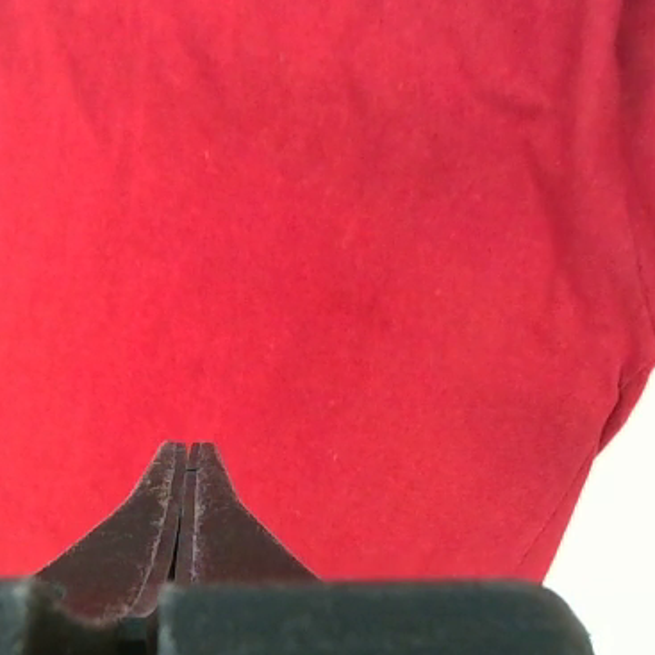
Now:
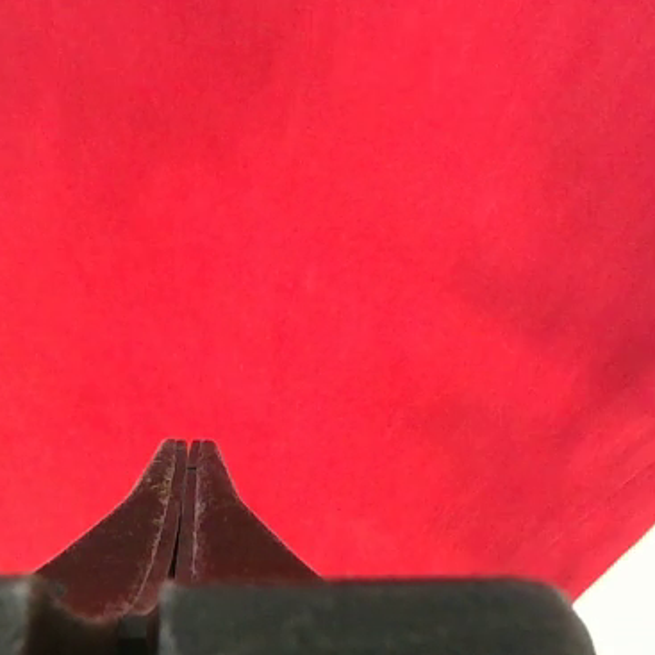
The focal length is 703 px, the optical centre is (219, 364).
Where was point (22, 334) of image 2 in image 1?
[60, 519]
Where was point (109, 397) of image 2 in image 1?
hidden
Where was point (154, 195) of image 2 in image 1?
[129, 429]
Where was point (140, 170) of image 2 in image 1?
[120, 415]
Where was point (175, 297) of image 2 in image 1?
hidden
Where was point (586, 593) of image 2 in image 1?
out of view
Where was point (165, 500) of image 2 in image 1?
on the gripper
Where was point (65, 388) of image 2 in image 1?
hidden
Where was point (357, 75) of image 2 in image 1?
[226, 359]
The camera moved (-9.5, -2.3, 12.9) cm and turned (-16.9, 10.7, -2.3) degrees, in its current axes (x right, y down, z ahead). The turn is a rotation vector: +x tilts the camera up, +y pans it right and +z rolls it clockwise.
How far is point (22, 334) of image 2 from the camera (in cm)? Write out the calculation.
Same point in image 1: (60, 519)
Lens distortion: small
With the camera's turn undone = (60, 519) rotated by (16.9, -10.7, 2.3) degrees = (-84, 302)
Parallax in x = -84 - 22 = -106 px
Pixels from centre = -84 - 219 = -303 px
Depth = (focal length * move right - pixels from centre * move ahead) / parallax = (703 * (-9.5) - (-303) * 12.9) / (-106) = (-6678.5 - (-3908.7)) / (-106) = -2769.8 / (-106) = 26.1 cm
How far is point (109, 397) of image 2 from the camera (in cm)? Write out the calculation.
Same point in image 1: hidden, so can't triangulate
Depth: about 26.8 cm
